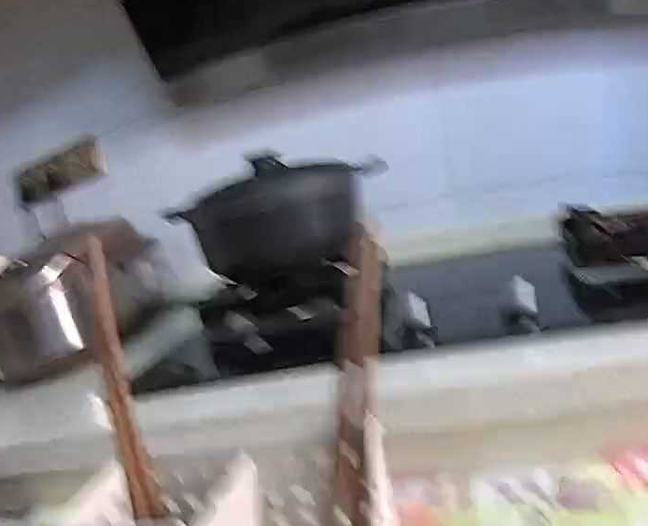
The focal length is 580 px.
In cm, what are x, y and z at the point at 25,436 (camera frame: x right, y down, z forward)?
(-35.2, 17.8, 58.4)

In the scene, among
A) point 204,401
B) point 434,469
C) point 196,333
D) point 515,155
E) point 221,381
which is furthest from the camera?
point 515,155

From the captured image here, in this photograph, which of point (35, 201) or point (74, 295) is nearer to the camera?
point (74, 295)

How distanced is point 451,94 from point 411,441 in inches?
26.66

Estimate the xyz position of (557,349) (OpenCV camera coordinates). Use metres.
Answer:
(0.188, 0.065, 0.434)

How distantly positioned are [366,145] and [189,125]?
13.67 inches

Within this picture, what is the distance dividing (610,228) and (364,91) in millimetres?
524

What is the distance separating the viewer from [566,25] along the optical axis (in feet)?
2.846

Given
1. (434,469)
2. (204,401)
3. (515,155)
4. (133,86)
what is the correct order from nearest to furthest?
(434,469) → (204,401) → (515,155) → (133,86)

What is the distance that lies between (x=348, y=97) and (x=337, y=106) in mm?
26

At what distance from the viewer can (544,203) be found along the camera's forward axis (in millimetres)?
939

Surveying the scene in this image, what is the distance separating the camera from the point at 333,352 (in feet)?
1.853

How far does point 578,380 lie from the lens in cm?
39.0

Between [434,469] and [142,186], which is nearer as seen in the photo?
[434,469]

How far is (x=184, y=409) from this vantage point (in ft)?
1.690

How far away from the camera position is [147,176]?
112.7 cm

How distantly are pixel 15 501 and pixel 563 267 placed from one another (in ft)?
2.512

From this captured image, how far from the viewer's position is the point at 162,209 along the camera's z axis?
1.131 metres

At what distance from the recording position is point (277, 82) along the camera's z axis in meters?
1.020

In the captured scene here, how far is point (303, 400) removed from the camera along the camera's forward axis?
46.2 centimetres

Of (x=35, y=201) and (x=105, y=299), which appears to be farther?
(x=35, y=201)

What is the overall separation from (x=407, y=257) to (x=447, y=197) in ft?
0.422

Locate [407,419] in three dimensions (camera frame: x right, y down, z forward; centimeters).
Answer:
(6.4, 12.0, 43.1)
